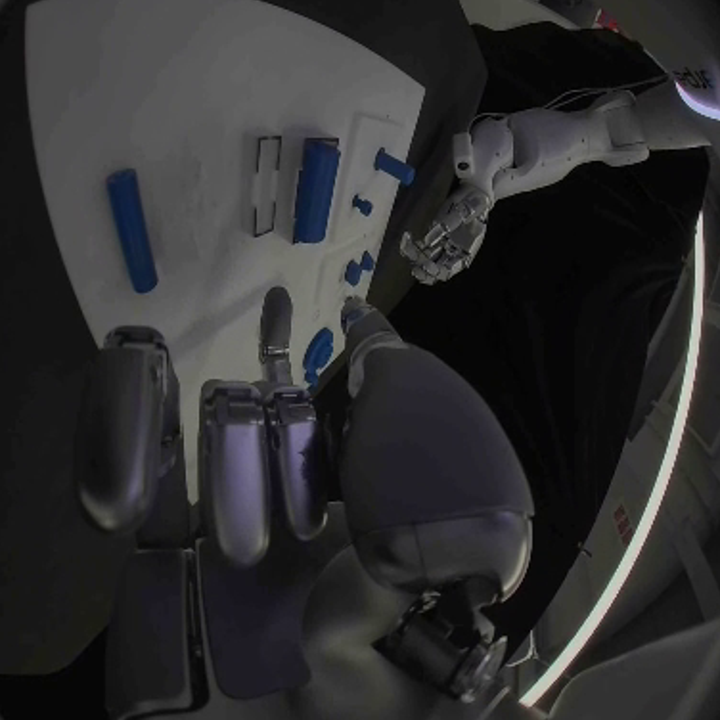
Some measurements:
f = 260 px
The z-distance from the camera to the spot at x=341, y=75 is 15 cm.
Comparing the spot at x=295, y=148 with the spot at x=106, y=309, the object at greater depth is the spot at x=295, y=148.
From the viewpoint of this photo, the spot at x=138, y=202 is 8 cm away.
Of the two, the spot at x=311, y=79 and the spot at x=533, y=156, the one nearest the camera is the spot at x=311, y=79.
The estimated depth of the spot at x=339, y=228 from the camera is 27 cm.
